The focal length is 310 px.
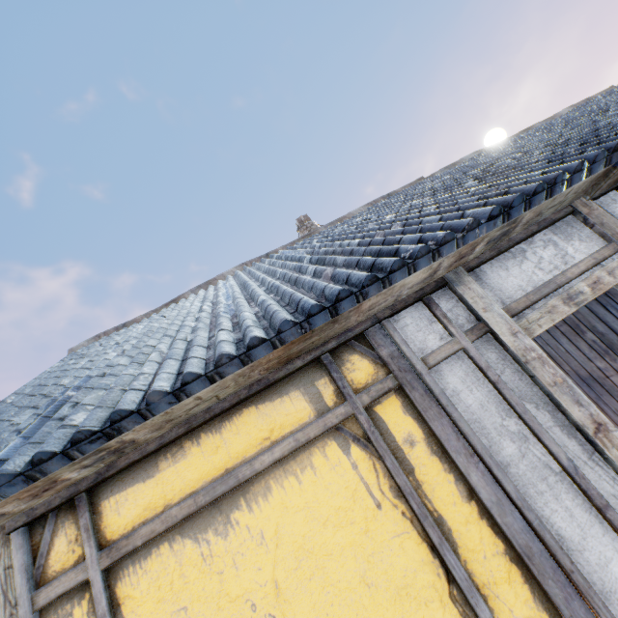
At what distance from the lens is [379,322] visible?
231 centimetres

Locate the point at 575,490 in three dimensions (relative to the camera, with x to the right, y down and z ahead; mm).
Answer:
(1580, 1071, 1828)

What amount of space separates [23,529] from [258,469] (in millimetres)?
1456

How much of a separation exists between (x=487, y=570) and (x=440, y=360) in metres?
1.17

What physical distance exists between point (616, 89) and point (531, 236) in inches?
318

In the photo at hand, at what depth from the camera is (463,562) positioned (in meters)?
1.71

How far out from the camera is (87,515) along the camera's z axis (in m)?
1.88

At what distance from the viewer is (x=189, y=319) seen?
3.22 meters

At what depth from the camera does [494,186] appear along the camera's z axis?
2.66 m

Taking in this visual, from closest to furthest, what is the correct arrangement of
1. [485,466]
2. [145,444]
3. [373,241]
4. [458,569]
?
[458,569]
[485,466]
[145,444]
[373,241]

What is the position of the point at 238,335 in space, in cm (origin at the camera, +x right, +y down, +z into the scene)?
(-45, 17, 200)

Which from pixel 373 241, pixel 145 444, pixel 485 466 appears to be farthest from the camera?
pixel 373 241

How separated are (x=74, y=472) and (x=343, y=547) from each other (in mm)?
1557

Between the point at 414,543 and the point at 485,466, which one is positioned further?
the point at 485,466

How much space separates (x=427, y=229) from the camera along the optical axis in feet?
7.42

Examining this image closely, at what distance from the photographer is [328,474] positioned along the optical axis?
1.93 meters

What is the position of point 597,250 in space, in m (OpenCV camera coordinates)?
(2.32, -0.47, 2.48)

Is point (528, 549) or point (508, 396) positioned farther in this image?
point (508, 396)

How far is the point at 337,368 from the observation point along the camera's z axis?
2.19 m

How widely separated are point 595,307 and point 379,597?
3.85m

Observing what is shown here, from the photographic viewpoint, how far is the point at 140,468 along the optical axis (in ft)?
6.59

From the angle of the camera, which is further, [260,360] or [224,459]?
[224,459]

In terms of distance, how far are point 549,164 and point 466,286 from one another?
1152 mm
